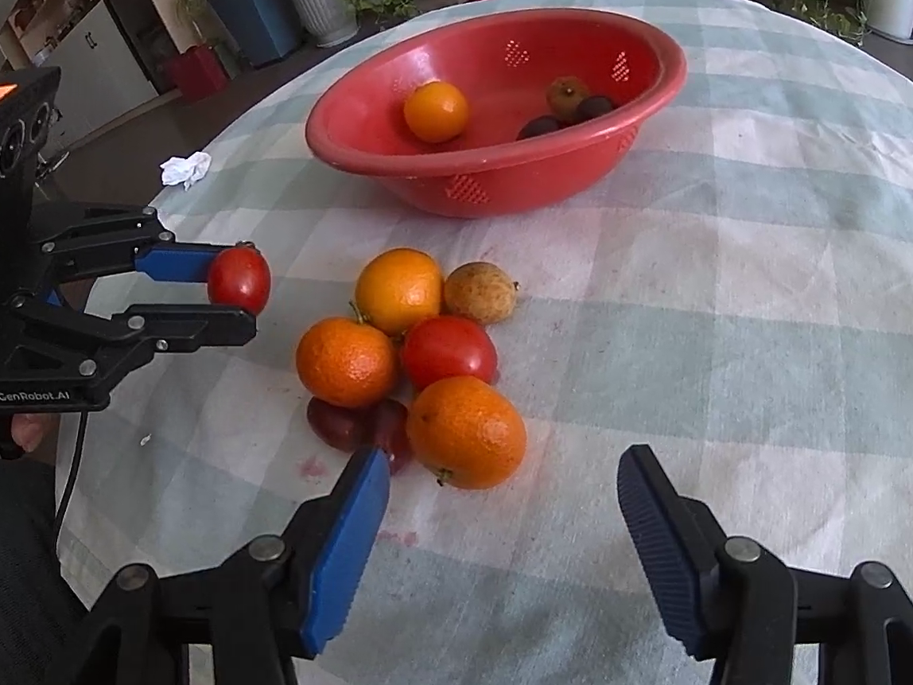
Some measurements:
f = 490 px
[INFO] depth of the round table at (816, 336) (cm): 16.1
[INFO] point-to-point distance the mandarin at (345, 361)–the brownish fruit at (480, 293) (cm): 5.6
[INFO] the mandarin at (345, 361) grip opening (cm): 3.9
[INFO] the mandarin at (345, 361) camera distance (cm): 16.3
